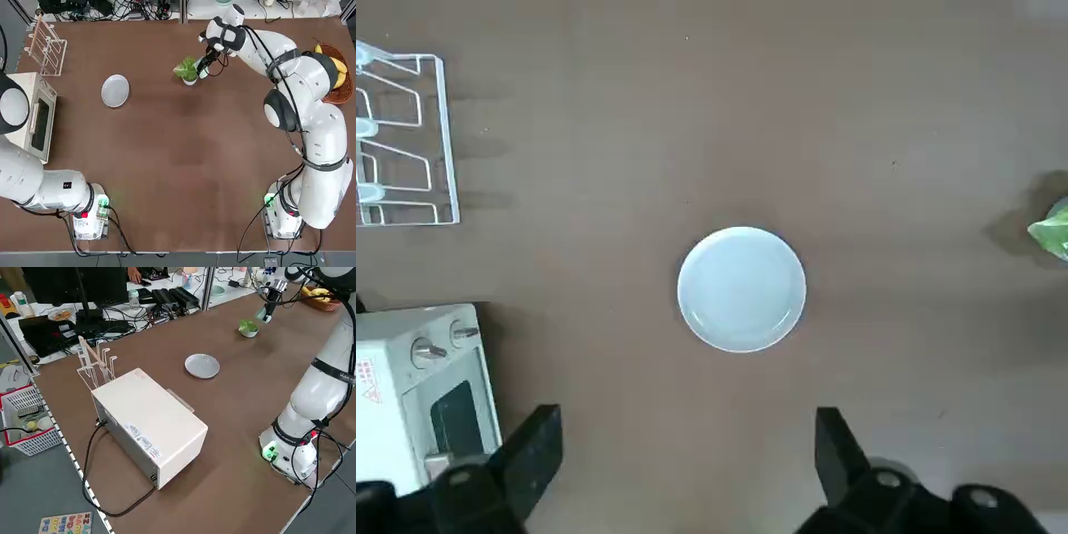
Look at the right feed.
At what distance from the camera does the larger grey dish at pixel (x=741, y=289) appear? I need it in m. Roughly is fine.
0.64

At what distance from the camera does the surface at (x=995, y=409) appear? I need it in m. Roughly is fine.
0.68

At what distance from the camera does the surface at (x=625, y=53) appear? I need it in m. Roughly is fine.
0.59

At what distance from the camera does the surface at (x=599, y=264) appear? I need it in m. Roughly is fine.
0.64

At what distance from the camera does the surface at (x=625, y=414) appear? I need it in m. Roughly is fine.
0.68

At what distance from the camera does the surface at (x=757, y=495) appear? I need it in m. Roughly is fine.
0.70

